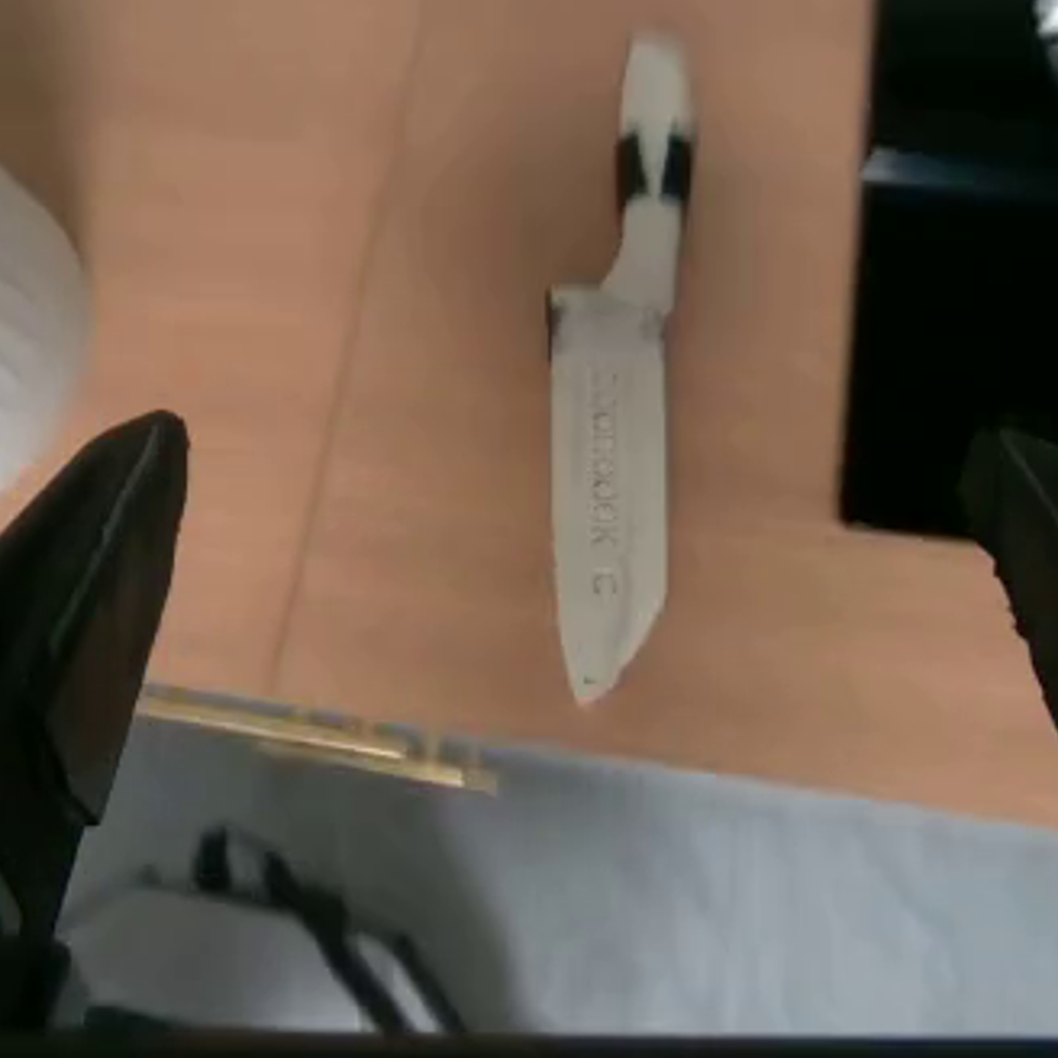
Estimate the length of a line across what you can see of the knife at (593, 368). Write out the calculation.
Physical size ≈ 4.2 cm
Opposite edges: (551, 366), (661, 373)
Size in the image = sqrt((661 - 551)^2 + (373 - 366)^2) = 110 px
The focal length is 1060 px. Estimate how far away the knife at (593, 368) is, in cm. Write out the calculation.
Depth = focal length * physical size / size in the image = 1060 * 4.2 / 110 = 40.5 cm
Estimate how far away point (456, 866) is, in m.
1.123
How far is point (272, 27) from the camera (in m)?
0.489
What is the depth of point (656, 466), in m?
0.393
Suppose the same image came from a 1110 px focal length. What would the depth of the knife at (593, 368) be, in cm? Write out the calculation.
Depth = focal length * physical size / size in the image = 1110 * 4.2 / 110 = 42.4 cm
